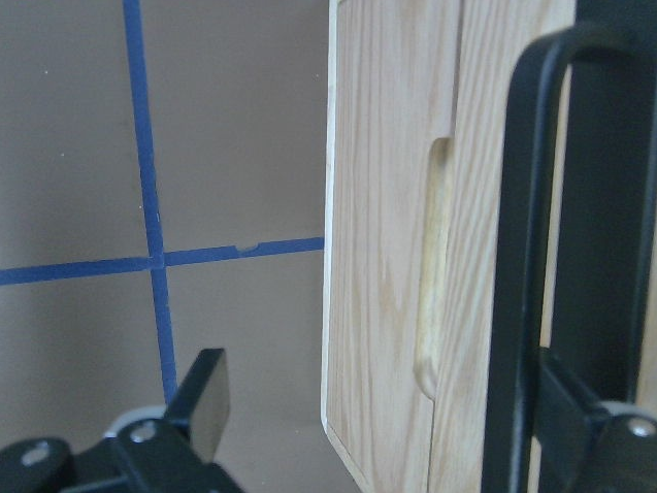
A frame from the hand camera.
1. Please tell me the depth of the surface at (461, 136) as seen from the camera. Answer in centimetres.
Its depth is about 20 centimetres.
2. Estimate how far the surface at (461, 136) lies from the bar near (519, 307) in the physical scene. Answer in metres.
It's about 0.09 metres.
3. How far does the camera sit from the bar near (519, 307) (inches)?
It's about 5 inches away.
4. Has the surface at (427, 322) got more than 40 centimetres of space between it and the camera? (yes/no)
no
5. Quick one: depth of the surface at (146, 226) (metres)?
The camera is 0.32 metres from the surface at (146, 226).
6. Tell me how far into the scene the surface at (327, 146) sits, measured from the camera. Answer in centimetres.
Somewhere near 35 centimetres.
